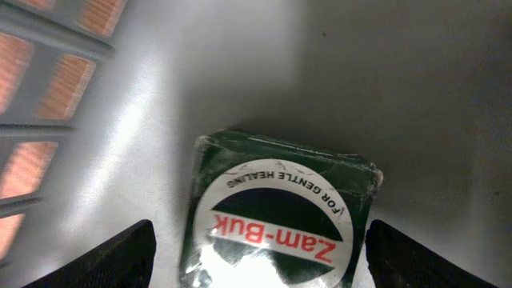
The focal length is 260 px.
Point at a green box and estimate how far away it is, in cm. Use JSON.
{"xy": [283, 193], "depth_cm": 8.9}
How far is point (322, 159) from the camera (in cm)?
8.8
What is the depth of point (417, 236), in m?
0.109
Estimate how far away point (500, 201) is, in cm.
10.3
